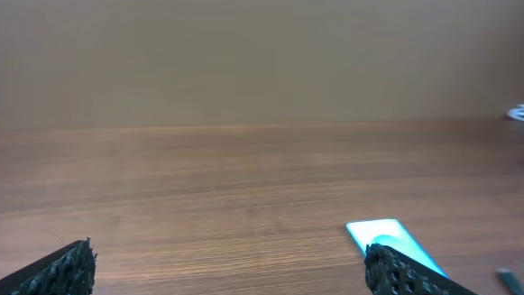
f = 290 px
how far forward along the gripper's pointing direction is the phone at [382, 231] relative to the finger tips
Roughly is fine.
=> The approach-axis offset between the TCP and the phone at [382, 231] is 20 centimetres.
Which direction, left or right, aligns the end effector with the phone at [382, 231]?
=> To reach the phone at [382, 231], the hand has to go right.
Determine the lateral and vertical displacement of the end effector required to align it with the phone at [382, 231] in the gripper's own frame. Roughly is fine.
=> The in-plane displacement from the gripper axis to the phone at [382, 231] amounts to 18 centimetres right and 17 centimetres down.
